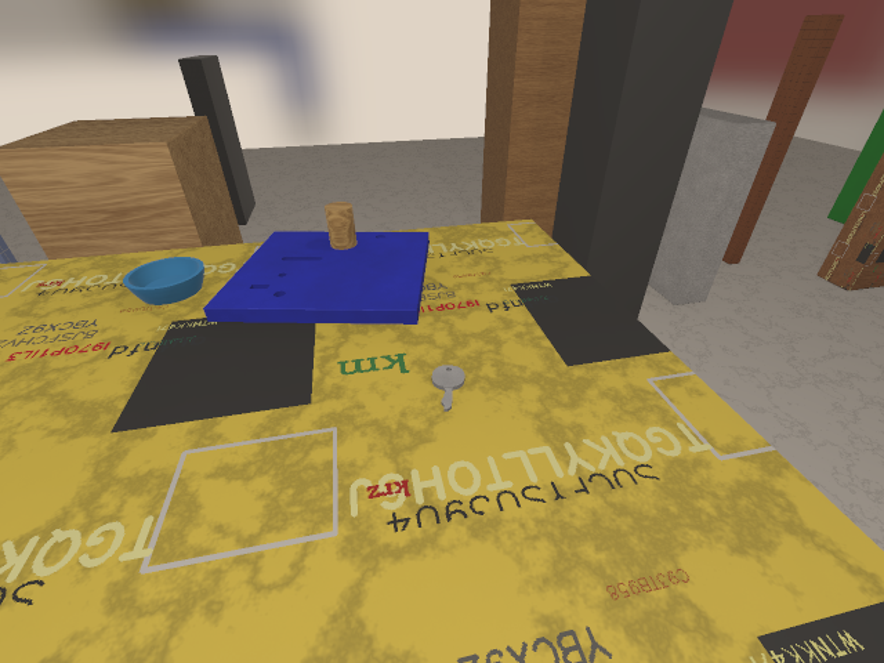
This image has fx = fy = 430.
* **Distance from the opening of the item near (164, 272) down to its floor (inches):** 0.6
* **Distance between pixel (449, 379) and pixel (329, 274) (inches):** 7.1
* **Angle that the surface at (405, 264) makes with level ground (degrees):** 0
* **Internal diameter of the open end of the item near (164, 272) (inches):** 2.3
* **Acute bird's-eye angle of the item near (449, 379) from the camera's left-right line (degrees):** 87
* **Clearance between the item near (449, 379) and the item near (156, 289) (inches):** 9.9
